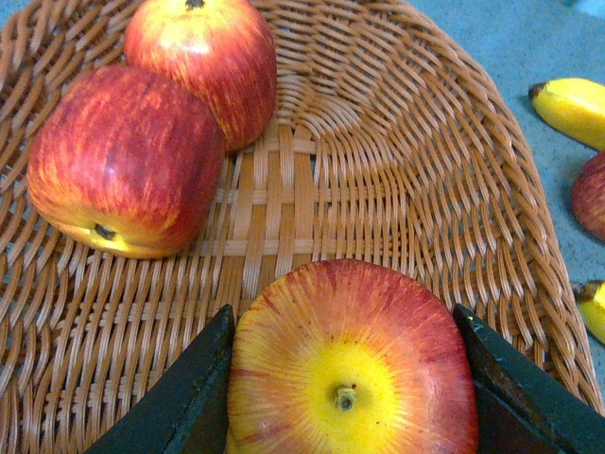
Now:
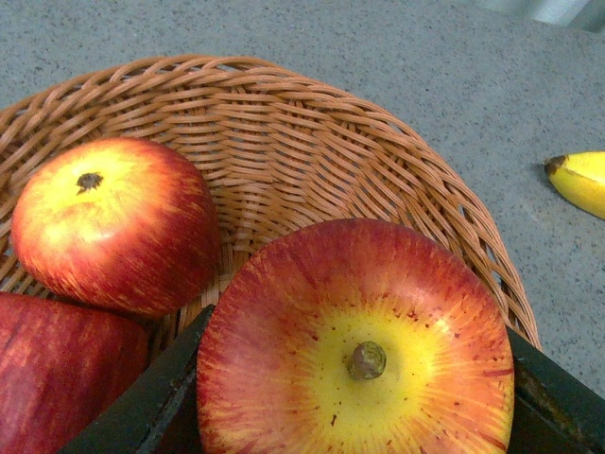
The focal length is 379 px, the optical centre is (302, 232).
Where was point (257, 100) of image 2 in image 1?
out of view
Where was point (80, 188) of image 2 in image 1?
[189, 6]
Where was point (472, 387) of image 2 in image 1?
moved
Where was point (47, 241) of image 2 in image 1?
[168, 35]
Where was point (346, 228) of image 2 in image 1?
moved
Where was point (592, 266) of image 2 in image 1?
[567, 171]
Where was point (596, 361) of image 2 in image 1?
[571, 238]
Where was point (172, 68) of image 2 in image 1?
out of view
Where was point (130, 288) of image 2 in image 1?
[223, 90]
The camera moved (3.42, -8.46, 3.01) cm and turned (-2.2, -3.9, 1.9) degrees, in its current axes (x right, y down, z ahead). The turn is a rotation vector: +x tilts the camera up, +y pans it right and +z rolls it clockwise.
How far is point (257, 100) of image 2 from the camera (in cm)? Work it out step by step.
In image 1: out of view, so can't triangulate
Depth by eye ≈ 17.8 cm
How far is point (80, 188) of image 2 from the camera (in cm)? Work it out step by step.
In image 1: (189, 6)
Lens distortion: small
Without the rotation = (189, 6) rotated by (2.2, 3.9, -1.9) degrees = (207, -6)
Shift in y = -6 - 188 = -194 px
Pixels from centre = -6 - 232 = -238 px
Depth = (focal length * move down - pixels from centre * move ahead) / shift = (379 * (-8.46) - (-238) * 3.01) / (-194) = (-3206.34 - (-716.38)) / (-194) = -2489.96 / (-194) = 12.8 cm
